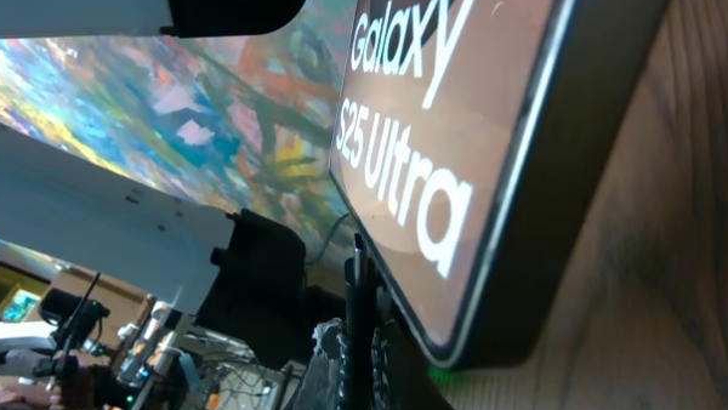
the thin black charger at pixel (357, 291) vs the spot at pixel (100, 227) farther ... the spot at pixel (100, 227)
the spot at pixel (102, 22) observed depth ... 164 millimetres
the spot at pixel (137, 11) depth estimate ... 162 millimetres
